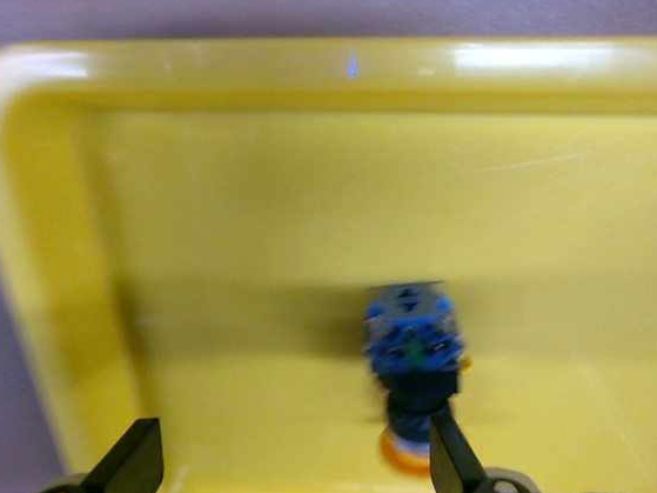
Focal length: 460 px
depth reading for point (571,160) = 16.5 centimeters
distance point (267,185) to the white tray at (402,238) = not in the image
